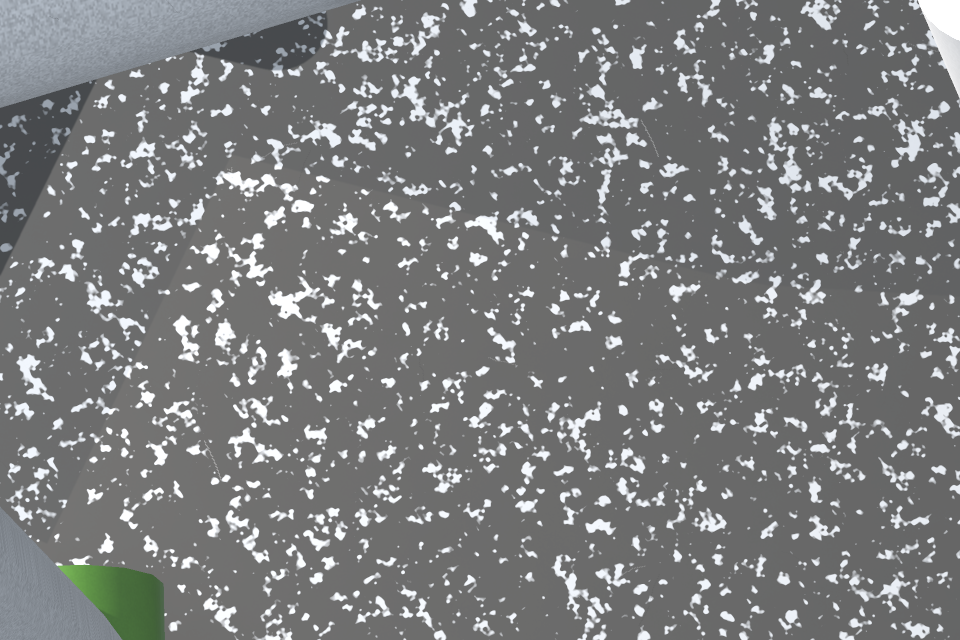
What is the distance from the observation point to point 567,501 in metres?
1.209

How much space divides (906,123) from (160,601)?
0.360 m

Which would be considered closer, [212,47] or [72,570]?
[72,570]

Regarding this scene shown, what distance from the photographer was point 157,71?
1.252 meters

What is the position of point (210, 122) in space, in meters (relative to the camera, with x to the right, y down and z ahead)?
(-0.100, -0.073, 1.247)

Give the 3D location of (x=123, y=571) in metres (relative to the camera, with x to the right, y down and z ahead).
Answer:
(-0.112, 0.079, 1.059)

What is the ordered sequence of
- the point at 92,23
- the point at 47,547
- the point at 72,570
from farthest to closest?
1. the point at 47,547
2. the point at 72,570
3. the point at 92,23

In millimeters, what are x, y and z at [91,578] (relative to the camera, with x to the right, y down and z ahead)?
(-122, 81, 1053)

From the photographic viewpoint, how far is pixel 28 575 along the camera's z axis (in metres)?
0.920

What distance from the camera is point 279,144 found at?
4.086 feet

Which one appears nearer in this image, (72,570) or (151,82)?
(72,570)

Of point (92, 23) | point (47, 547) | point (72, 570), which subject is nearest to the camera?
point (92, 23)

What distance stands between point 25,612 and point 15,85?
0.326m

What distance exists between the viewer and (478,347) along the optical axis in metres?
1.225

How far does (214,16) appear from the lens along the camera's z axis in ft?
2.092

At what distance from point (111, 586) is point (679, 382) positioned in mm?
260

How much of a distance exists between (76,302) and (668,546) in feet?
0.761

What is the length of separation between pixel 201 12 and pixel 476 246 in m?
0.605

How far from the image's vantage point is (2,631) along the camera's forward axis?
3.014 feet

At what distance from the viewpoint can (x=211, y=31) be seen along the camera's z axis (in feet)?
2.103

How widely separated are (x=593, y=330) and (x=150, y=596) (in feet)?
0.767

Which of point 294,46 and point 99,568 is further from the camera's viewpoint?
point 294,46

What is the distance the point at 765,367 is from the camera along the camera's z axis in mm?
1229
